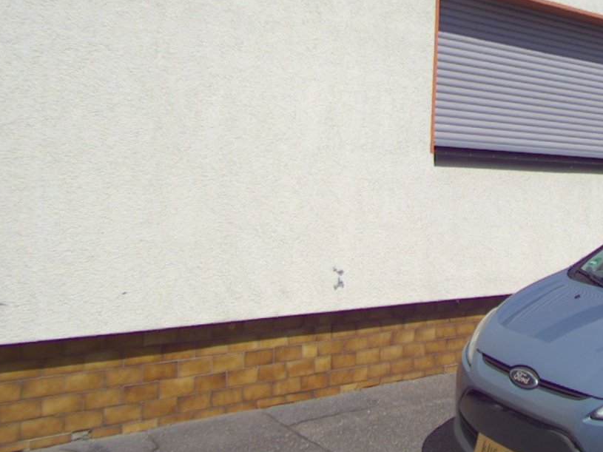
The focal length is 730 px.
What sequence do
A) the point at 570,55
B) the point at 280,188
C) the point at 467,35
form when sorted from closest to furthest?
the point at 280,188
the point at 467,35
the point at 570,55

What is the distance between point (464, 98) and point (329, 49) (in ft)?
4.34

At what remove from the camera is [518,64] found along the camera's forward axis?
5.75 metres

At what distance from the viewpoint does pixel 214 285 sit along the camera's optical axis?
4.42 m

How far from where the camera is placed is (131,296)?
4.20 meters

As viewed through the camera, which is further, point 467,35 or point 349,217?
point 467,35

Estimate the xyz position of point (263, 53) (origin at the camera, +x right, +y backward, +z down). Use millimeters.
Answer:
(-223, -4466, -994)

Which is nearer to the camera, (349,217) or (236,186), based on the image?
(236,186)

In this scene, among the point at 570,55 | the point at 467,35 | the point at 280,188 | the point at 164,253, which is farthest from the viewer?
the point at 570,55

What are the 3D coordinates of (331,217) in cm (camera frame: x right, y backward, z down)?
(19, -478, -6)

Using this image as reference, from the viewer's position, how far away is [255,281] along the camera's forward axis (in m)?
4.55

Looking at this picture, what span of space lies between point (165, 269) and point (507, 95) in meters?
3.04

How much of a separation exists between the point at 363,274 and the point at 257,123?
1211mm

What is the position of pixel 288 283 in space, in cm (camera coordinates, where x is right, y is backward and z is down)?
(-8, -465, 34)

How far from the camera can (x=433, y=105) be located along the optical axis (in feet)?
16.7

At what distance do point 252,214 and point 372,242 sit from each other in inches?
35.0

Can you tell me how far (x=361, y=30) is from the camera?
4.78m

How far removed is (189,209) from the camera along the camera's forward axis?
430 cm

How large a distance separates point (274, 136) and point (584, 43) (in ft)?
10.7

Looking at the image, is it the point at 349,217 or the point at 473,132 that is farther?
the point at 473,132

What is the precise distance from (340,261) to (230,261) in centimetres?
77

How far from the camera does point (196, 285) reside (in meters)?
4.37

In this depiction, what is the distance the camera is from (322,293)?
4769 millimetres
